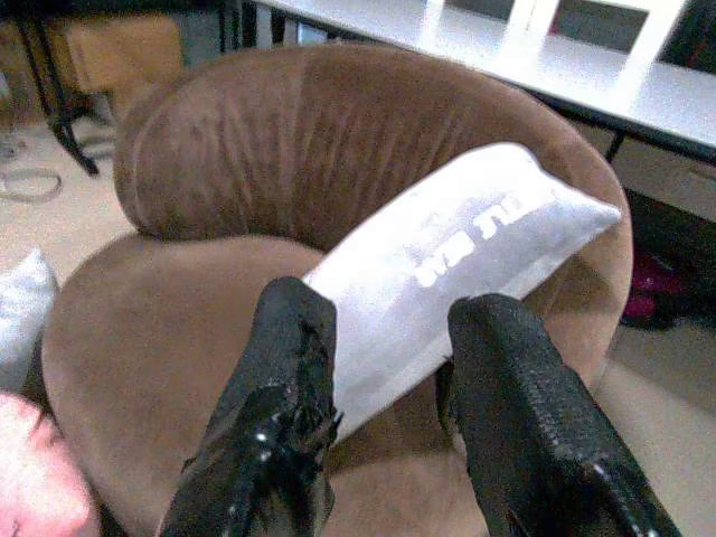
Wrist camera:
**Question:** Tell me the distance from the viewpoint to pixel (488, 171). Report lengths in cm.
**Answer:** The distance between the lens and pixel (488, 171) is 51.3cm.

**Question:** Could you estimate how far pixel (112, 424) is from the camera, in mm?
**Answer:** The camera sees pixel (112, 424) at a depth of 564mm.

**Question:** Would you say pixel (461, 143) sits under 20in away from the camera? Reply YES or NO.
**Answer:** NO

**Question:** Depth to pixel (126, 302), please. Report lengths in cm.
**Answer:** Pixel (126, 302) has a depth from the camera of 70.0cm.

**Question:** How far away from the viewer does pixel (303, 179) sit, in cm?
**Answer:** The distance from the camera to pixel (303, 179) is 85.9cm.

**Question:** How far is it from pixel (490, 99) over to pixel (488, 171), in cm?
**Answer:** The distance from pixel (490, 99) to pixel (488, 171) is 27.3cm.

